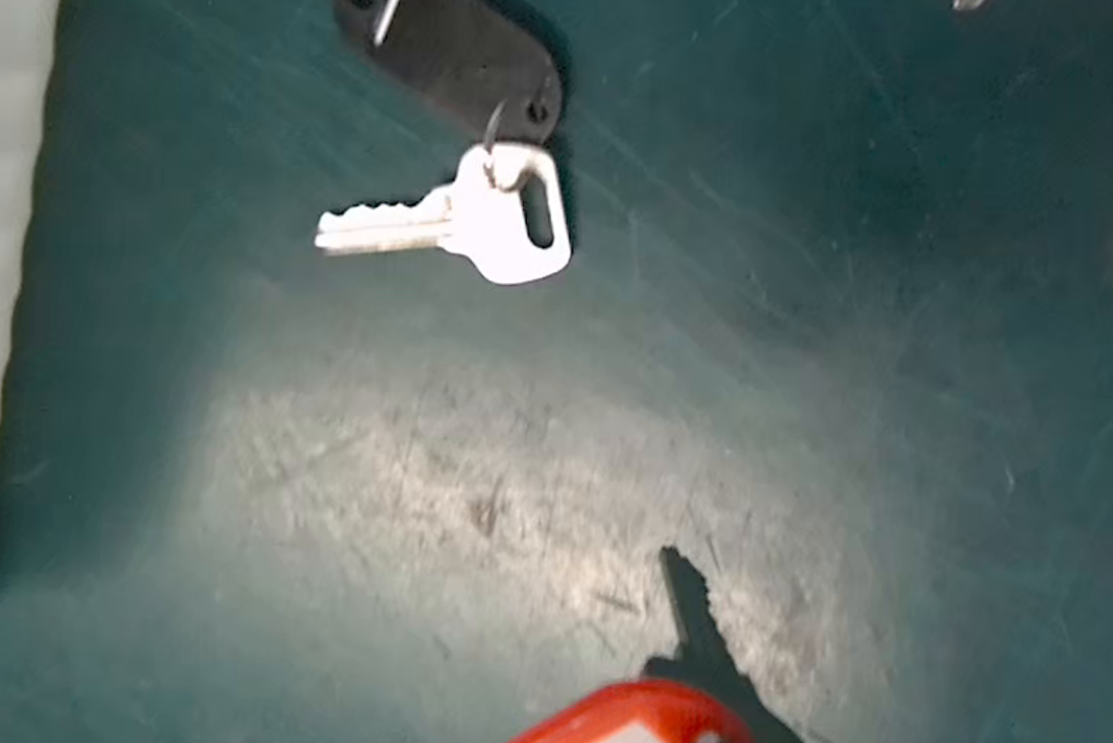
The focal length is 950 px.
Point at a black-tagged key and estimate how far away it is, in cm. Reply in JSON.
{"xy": [421, 27], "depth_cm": 17.5}
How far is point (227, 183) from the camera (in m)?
0.193
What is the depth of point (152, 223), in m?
0.198
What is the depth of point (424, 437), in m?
0.196
